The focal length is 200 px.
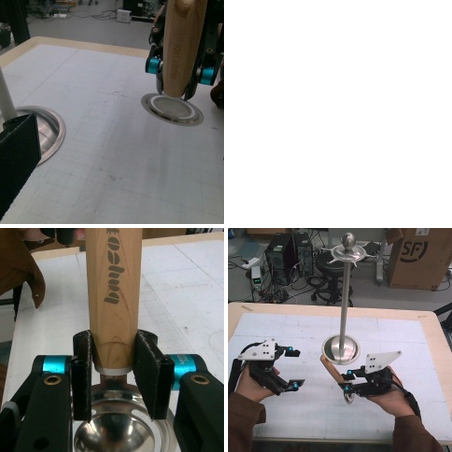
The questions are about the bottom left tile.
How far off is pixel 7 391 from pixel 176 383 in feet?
0.713

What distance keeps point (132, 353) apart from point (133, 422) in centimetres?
3.5

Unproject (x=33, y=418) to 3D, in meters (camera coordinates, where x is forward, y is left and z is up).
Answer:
(0.050, 0.020, -0.020)

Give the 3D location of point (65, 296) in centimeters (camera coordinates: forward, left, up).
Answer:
(36.9, 8.8, 8.0)

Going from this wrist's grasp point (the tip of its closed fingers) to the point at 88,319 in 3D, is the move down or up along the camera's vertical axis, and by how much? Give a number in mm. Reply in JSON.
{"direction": "up", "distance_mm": 40}

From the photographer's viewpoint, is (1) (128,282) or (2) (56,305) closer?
(1) (128,282)

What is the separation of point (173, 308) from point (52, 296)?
0.214 metres

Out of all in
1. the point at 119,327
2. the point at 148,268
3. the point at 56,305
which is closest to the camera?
the point at 119,327

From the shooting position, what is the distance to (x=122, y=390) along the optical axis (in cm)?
9.8

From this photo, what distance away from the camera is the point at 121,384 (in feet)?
0.323

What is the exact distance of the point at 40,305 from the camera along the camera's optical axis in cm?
35.0

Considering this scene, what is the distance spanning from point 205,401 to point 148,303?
0.310 meters

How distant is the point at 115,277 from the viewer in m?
0.082

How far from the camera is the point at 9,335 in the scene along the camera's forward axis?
3.961 feet

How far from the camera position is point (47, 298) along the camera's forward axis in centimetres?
36.5

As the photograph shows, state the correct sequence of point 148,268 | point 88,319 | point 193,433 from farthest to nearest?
1. point 148,268
2. point 88,319
3. point 193,433

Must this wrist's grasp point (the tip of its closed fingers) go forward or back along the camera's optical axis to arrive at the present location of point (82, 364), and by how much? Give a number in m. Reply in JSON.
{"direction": "back", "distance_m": 0.041}

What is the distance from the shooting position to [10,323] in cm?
128.7

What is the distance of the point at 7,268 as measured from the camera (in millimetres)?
277

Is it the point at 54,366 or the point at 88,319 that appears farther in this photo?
the point at 88,319

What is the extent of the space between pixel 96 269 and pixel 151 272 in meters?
0.381

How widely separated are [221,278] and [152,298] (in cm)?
15.8

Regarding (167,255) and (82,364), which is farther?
(167,255)

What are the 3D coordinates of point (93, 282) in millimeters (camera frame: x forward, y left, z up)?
(85, 8, 24)

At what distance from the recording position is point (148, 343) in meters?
0.084

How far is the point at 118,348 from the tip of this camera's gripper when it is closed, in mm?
23

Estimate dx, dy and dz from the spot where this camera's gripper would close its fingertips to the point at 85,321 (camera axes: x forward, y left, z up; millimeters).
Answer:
(208, 40, 35)
